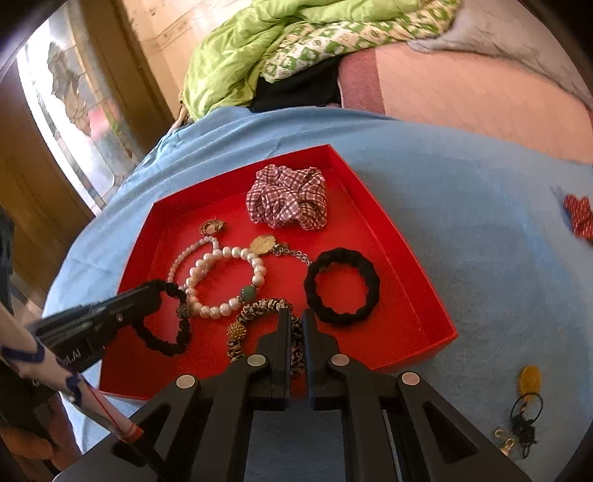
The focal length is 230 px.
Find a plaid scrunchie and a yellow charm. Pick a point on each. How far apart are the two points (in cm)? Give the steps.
Plaid scrunchie: pixel (282, 194), depth: about 19.1 cm
Yellow charm: pixel (264, 243), depth: about 20.3 cm
Offset across the image: about 4.5 cm
Depth offset = 20.3 - 19.1 = 1.2 cm
Distance = sqrt(offset across the image^2 + depth offset^2) = sqrt(4.5^2 + 1.2^2) = 4.7 cm
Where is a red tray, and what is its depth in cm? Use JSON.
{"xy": [408, 327], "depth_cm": 12.8}
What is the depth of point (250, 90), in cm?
49.9
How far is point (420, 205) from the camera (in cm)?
19.6
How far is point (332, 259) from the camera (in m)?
0.168
